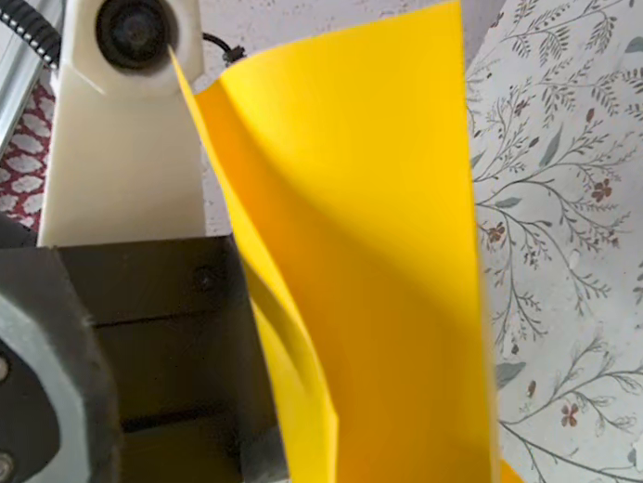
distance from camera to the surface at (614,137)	373 mm.
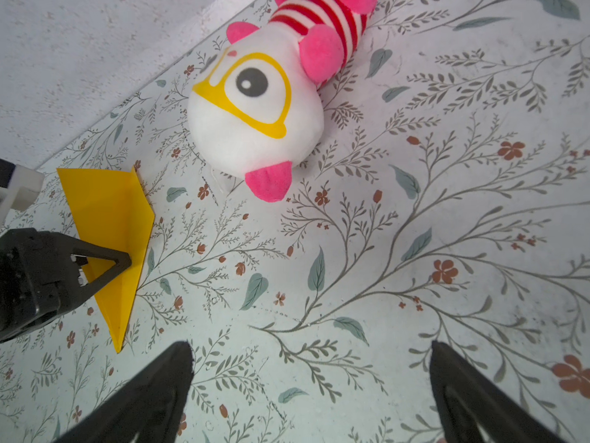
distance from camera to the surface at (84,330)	313 mm.
